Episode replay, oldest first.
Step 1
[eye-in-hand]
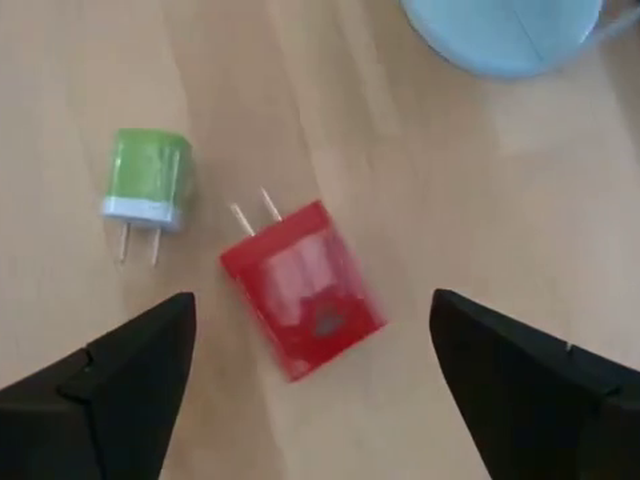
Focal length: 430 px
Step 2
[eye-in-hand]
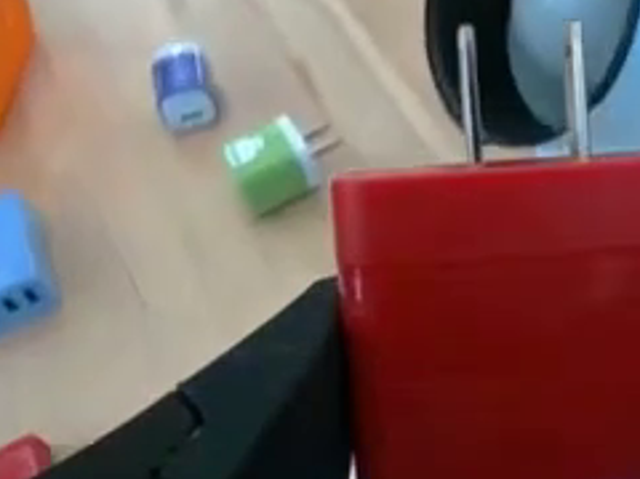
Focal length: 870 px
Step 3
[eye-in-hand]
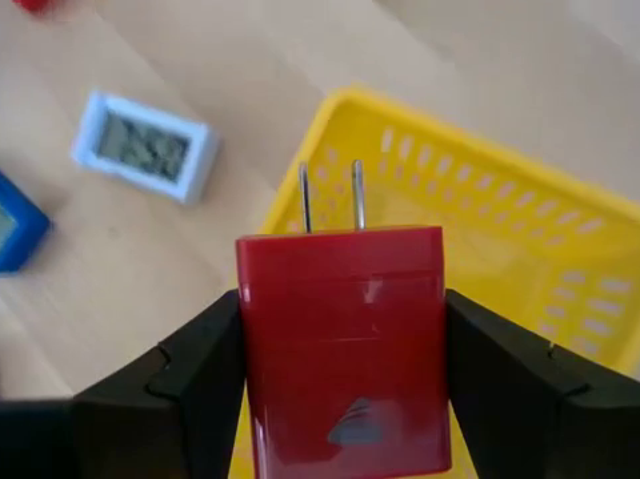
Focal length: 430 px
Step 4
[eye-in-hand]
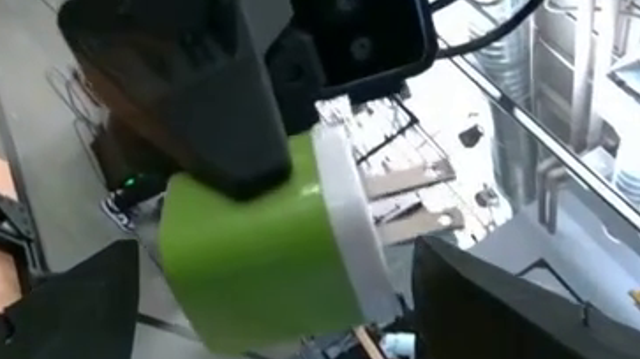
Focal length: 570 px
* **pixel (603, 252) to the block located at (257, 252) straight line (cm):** 490.7
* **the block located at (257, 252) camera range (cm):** 10.0
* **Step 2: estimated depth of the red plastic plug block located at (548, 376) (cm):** 8.9
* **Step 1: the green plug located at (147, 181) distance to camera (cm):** 15.2
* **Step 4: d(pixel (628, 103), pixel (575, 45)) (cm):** 71.0
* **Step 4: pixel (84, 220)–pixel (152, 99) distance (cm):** 308.7
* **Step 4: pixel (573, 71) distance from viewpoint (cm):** 437.3
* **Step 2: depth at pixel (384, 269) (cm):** 9.1
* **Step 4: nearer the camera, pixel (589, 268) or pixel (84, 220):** pixel (84, 220)
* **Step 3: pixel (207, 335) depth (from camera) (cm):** 7.8
